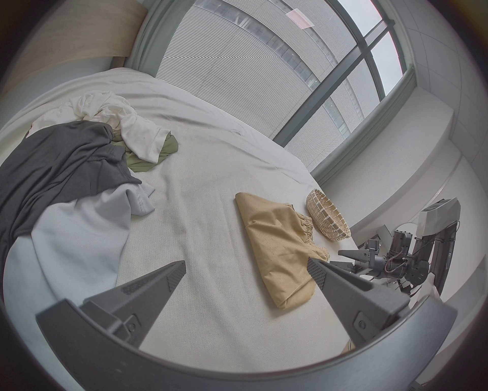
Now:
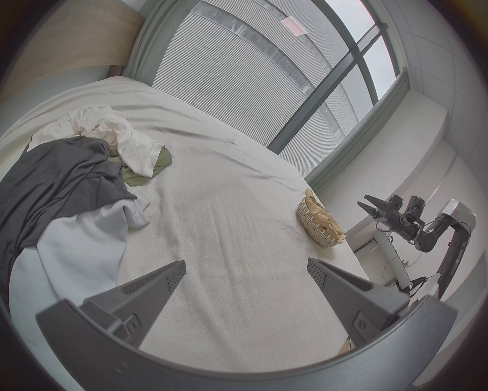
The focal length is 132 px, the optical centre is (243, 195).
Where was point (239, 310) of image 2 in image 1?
[250, 304]
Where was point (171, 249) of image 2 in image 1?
[178, 238]
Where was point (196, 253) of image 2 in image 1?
[204, 243]
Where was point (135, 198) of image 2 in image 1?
[139, 182]
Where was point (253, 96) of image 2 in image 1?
[259, 88]
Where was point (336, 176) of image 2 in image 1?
[341, 171]
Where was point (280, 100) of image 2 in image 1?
[287, 92]
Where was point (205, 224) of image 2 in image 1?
[213, 212]
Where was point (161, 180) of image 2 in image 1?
[166, 167]
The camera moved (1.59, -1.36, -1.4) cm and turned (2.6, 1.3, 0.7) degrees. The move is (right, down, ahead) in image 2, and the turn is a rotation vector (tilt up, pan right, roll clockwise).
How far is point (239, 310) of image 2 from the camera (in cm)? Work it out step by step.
Match in image 1: (250, 304)
Lens distortion: too large to triangulate
Estimated depth ≈ 18.0 cm
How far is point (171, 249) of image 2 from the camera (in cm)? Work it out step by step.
Match in image 1: (178, 238)
Lens distortion: too large to triangulate
Estimated depth ≈ 19.1 cm
